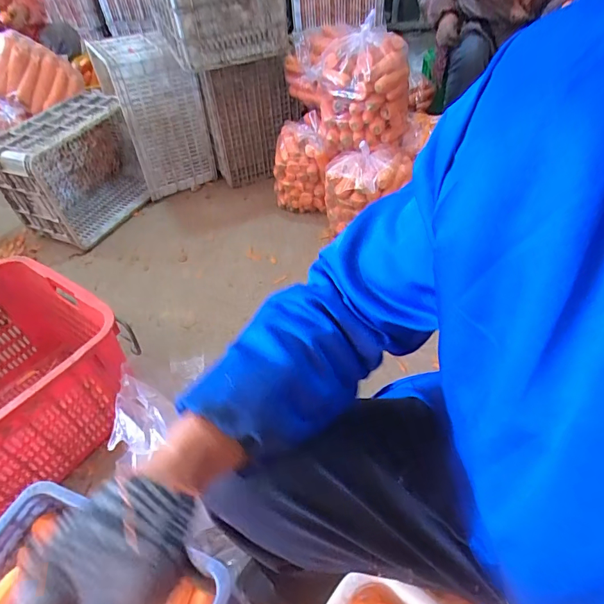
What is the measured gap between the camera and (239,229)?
158.2 cm

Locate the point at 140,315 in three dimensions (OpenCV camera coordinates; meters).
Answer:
(-0.510, 0.043, 1.309)

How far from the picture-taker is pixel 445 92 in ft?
5.115

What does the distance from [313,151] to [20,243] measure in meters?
1.215

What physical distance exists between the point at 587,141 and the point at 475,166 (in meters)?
0.052

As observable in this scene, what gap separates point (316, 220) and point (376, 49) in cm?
59.4

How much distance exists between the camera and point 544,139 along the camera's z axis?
204 mm

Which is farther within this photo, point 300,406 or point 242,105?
point 242,105

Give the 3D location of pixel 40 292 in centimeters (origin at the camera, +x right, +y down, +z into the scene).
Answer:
(-66.8, -2.4, 105.8)

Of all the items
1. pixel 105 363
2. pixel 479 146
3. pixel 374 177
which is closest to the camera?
pixel 479 146

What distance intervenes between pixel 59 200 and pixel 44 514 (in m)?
1.521

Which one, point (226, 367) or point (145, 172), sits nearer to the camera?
point (226, 367)

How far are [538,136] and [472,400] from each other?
16.3 centimetres

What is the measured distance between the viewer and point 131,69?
5.362 ft

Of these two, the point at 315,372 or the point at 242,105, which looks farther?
the point at 242,105

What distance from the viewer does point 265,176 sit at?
1.856 metres

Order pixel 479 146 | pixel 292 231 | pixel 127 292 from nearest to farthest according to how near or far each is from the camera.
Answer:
pixel 479 146, pixel 127 292, pixel 292 231

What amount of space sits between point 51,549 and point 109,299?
1.223 m

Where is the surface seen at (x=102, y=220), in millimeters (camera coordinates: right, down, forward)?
(-818, -336, 1705)

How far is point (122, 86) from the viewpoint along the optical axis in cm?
163.6

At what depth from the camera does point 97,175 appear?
6.403ft

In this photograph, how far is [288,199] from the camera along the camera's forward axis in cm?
162.5

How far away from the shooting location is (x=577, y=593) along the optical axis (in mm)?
248
